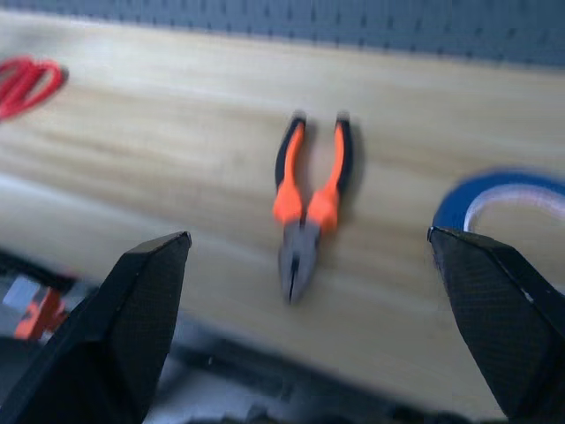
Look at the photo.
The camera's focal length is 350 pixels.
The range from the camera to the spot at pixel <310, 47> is 34 centimetres.
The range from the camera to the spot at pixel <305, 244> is 21 centimetres.
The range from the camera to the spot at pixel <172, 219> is 25 centimetres.
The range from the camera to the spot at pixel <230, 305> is 21 centimetres.
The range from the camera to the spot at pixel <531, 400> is 7 centimetres.
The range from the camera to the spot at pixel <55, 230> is 25 centimetres.
